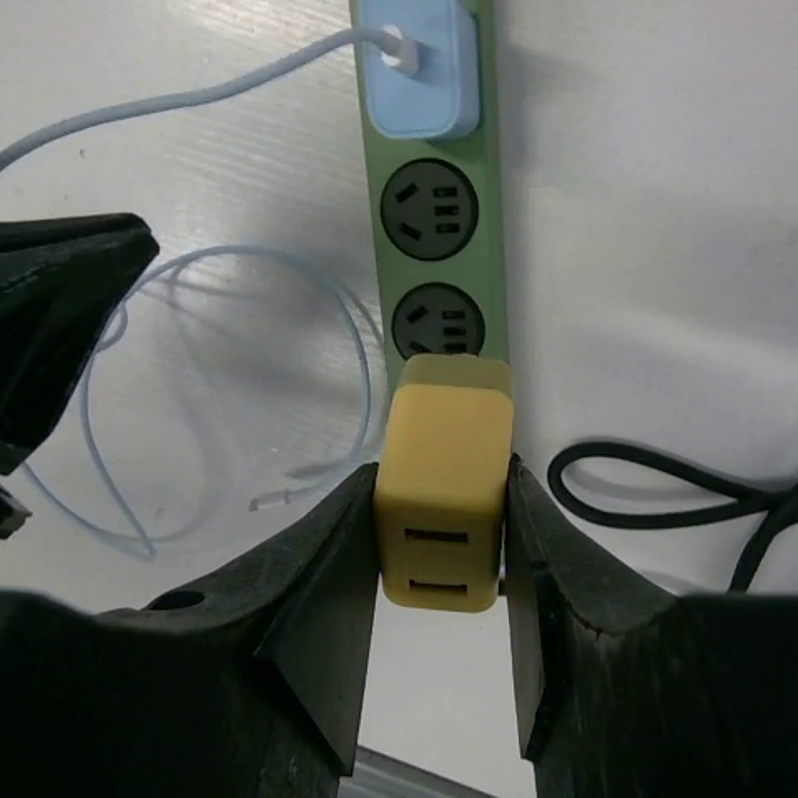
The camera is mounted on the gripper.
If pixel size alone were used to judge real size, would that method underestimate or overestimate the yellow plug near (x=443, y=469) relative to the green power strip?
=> overestimate
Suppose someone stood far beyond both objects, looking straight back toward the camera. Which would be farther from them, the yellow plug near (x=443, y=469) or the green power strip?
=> the yellow plug
